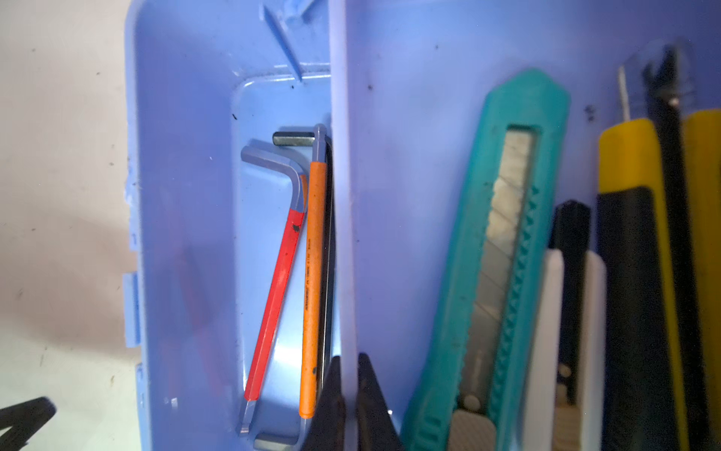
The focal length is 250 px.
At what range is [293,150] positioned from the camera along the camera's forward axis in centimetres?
16.0

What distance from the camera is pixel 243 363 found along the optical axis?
179 mm

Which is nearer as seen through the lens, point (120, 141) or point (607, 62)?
point (607, 62)

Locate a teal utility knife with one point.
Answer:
(503,254)

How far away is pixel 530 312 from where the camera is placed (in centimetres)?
9.7

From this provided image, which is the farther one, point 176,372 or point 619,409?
point 176,372

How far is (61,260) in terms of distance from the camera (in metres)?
0.203

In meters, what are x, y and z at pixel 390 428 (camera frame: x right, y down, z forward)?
(0.011, 0.047, 0.062)

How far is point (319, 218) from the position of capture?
0.152 meters

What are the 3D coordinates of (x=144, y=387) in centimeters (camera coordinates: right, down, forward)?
(-9.3, 7.1, 11.7)

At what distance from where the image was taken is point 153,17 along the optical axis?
10.6cm

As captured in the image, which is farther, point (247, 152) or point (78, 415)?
point (78, 415)

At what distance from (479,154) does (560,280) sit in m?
0.053

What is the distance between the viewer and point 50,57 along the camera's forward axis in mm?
195

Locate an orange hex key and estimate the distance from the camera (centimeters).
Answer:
(312, 292), 15.5 centimeters

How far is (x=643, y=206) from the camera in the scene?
0.084m

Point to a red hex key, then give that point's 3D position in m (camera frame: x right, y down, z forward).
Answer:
[273, 304], at (-0.048, 0.050, 0.168)

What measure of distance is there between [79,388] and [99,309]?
0.068 meters

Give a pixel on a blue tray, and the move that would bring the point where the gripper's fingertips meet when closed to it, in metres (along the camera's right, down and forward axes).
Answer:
(346,195), offset (0.001, -0.059, -0.014)

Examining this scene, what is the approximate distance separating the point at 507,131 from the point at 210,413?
20.5 centimetres

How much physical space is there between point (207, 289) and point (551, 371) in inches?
6.59
